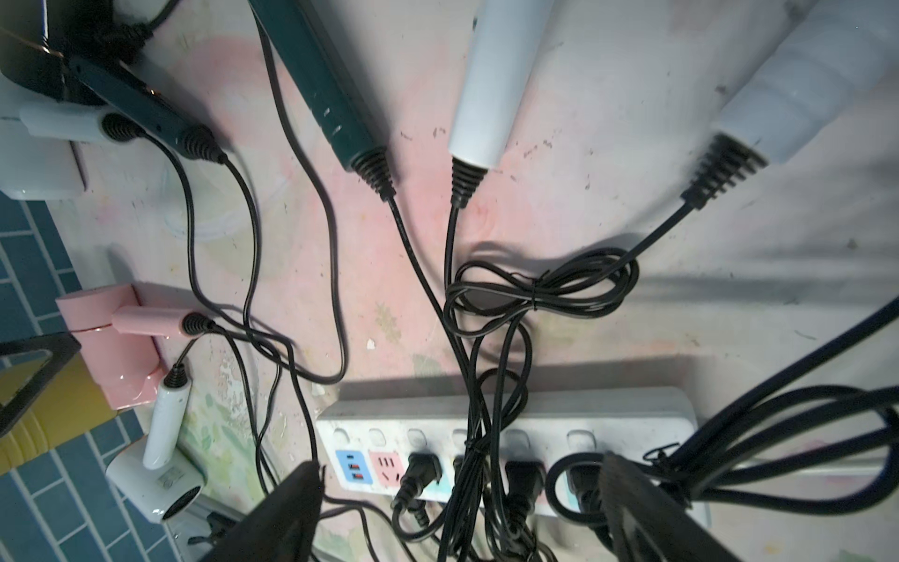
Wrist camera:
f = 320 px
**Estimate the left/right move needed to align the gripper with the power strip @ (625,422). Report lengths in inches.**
Right: 3.9 in.

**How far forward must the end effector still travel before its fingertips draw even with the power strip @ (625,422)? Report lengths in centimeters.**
6.9 cm.

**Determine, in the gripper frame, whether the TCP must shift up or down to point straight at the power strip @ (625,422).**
Down.

